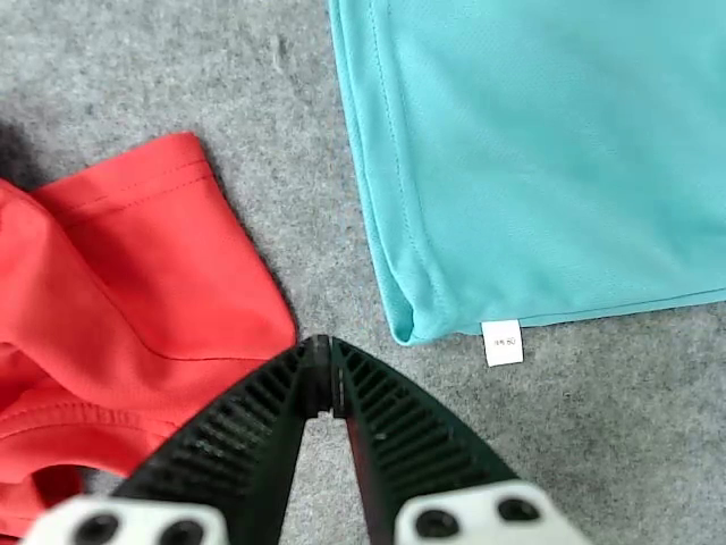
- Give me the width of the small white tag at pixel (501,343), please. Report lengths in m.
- 0.015 m
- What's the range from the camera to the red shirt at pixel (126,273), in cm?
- 20.4 cm
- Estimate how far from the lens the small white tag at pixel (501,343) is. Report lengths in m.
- 0.212 m
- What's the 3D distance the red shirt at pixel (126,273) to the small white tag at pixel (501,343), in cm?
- 15.3 cm
